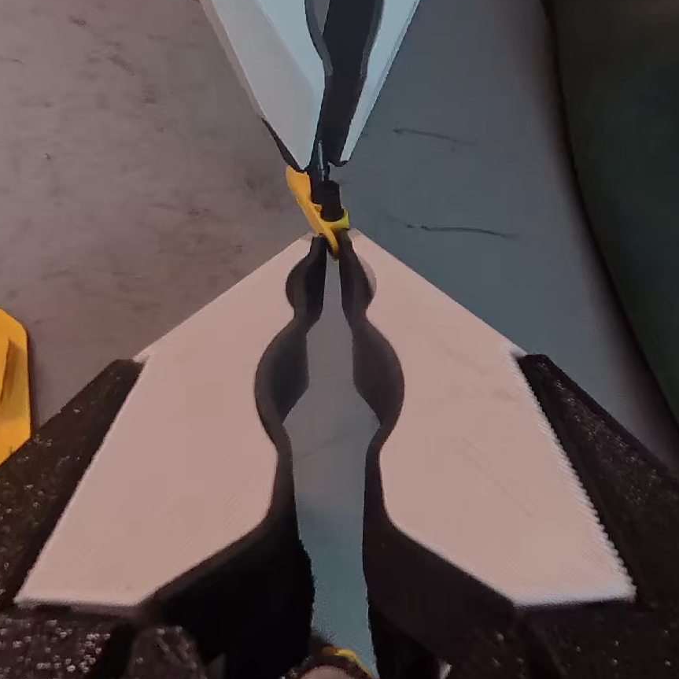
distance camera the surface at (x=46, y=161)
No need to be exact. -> 16cm
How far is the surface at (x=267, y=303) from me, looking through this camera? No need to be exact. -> 11cm
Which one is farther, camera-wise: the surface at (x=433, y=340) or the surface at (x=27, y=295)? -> the surface at (x=27, y=295)
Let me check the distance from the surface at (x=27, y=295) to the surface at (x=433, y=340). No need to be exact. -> 10cm
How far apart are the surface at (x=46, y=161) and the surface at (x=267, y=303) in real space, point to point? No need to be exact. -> 9cm
